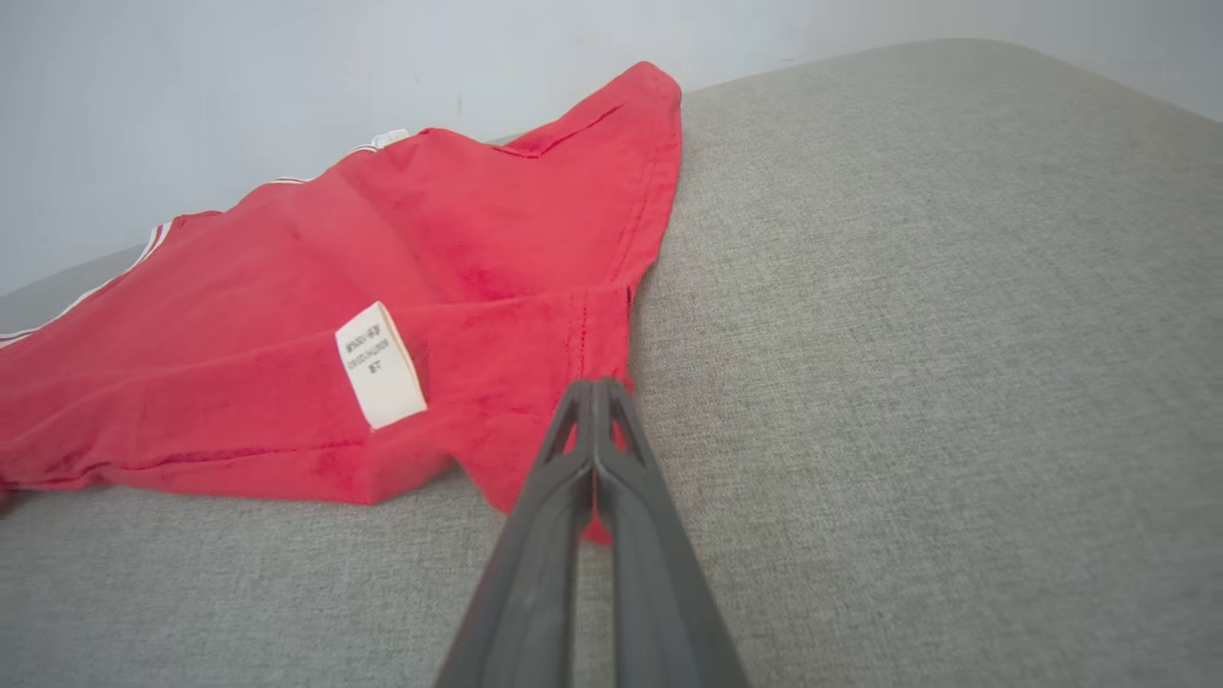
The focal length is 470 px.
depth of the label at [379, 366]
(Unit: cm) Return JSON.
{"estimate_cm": 14.1}
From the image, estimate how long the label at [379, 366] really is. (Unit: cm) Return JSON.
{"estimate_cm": 3.4}
